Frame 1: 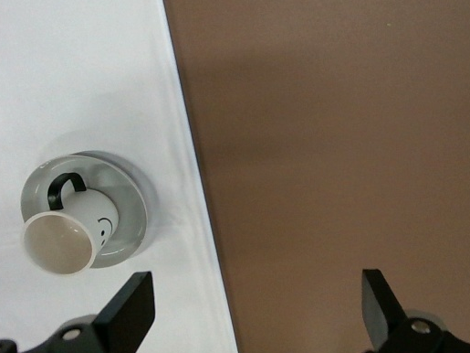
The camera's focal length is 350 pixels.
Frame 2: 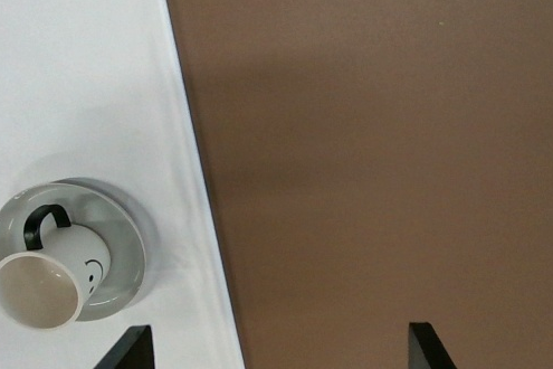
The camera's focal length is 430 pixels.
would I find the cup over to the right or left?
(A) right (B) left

B

